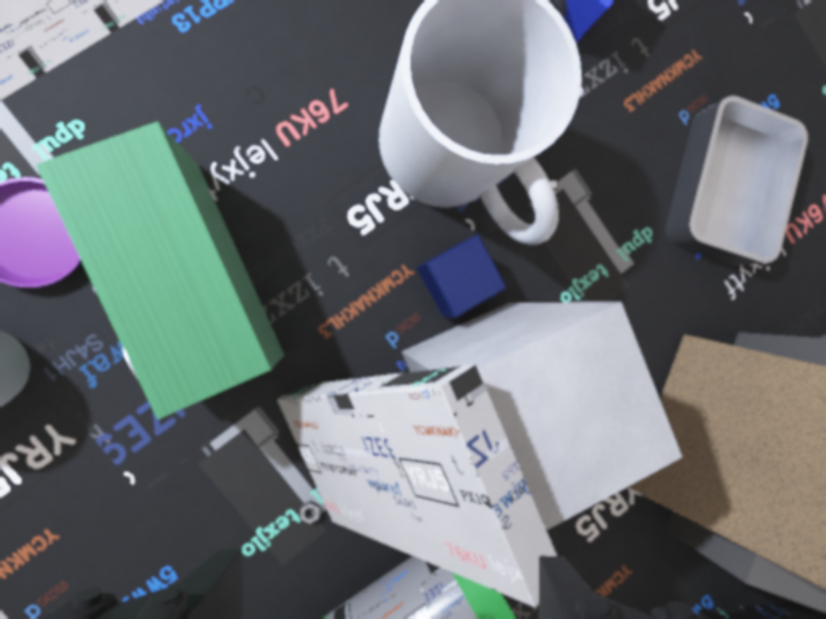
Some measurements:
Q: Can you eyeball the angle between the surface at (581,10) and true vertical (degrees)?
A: 0°
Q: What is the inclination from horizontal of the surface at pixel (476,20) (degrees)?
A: 90°
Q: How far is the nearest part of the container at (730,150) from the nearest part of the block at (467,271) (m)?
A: 0.121 meters
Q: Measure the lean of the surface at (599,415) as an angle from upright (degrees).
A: 90°
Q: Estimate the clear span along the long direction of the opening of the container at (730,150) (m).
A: 0.084 meters
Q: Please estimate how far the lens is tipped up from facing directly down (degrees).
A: 9°
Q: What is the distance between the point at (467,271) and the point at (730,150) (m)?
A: 0.200 meters
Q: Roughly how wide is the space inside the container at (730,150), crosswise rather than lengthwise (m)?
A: 0.057 meters
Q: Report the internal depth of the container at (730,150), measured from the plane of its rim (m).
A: 0.018 meters
